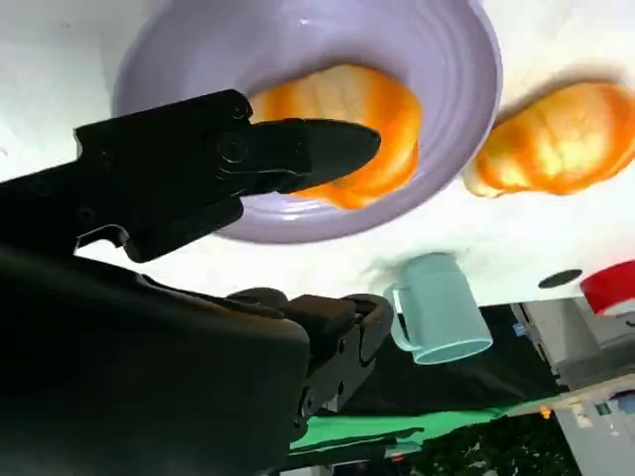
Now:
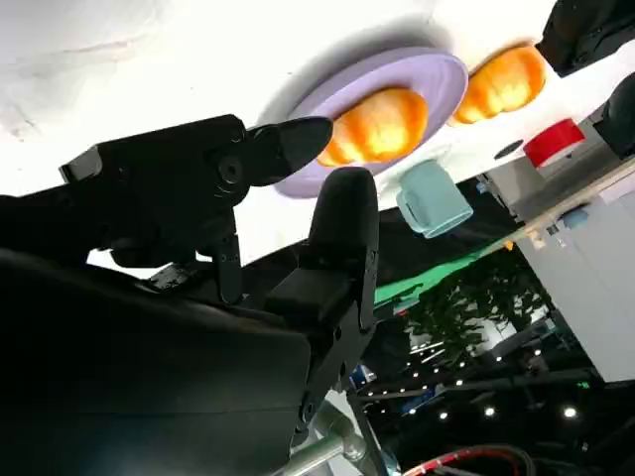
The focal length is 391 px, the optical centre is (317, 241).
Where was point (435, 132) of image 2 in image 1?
[442, 187]
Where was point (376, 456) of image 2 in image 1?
out of view
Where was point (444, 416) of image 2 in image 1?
out of view
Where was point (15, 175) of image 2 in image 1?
out of view
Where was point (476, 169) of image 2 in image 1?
[511, 293]
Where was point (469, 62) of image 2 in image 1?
[512, 86]
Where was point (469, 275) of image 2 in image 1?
[494, 435]
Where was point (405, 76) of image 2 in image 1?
[391, 54]
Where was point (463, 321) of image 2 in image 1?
out of view
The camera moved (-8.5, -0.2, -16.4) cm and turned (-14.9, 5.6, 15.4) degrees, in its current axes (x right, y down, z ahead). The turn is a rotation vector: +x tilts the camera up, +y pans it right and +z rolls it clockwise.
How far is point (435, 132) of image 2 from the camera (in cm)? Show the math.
Match in image 1: (442, 187)
Lens distortion: small
With the camera's turn undone = (442, 187) rotated by (14.9, -5.6, -15.4) degrees = (376, 52)
Disparity in y = 52 - 132 = -80 px
Pixels from centre = 52 - 241 = -189 px
Depth = (focal length * move down - pixels from centre * move ahead) / disparity = (391 * (-0.2) - (-189) * (-16.4)) / (-80) = (-78.2 - 3099.6) / (-80) = -3177.8 / (-80) = 39.7 cm
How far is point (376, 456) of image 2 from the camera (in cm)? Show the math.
Match in image 1: out of view, so can't triangulate
Estimated depth ~ 158.7 cm
